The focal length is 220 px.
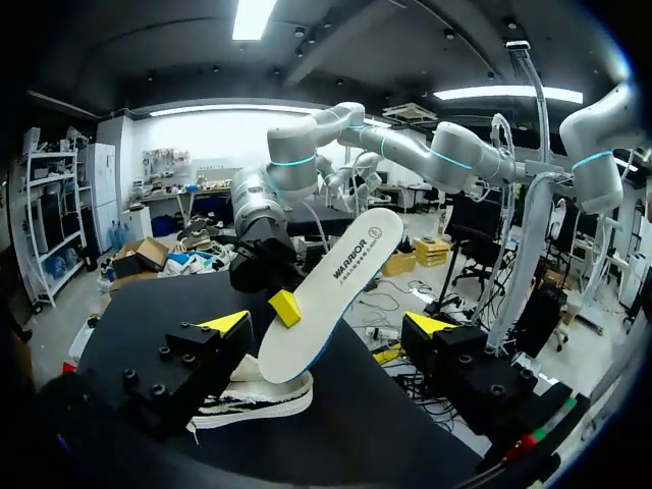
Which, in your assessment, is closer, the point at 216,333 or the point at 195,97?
the point at 216,333

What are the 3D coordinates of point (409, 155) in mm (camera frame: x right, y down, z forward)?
(222, -230, 532)

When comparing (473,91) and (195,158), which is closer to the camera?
(473,91)

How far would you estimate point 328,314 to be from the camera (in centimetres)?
21.5

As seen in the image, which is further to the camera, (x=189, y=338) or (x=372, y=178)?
(x=372, y=178)

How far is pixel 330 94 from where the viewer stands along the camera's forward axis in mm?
4193

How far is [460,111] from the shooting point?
3819 mm

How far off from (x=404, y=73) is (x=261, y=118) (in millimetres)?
3261

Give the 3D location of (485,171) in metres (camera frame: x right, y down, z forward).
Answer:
(0.492, -0.211, 0.519)

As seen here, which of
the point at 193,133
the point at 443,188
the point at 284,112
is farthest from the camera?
the point at 284,112

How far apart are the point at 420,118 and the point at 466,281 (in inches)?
175.78

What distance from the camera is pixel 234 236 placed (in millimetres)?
1441

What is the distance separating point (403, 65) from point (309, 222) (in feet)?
12.84

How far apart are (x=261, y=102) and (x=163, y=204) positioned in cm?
296.0

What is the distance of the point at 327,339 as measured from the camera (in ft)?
0.66

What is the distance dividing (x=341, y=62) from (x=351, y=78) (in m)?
0.83

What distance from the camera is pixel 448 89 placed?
2283mm

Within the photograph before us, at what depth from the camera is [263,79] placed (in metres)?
3.48

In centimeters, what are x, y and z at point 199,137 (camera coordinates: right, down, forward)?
(-275.9, -218.4, 363.2)

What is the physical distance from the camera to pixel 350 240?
9.68 inches

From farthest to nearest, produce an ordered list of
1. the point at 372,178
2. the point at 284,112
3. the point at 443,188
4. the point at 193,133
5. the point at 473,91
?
the point at 284,112, the point at 193,133, the point at 473,91, the point at 372,178, the point at 443,188

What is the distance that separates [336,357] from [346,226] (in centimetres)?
121.5

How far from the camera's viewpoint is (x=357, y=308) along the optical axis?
5.771 feet
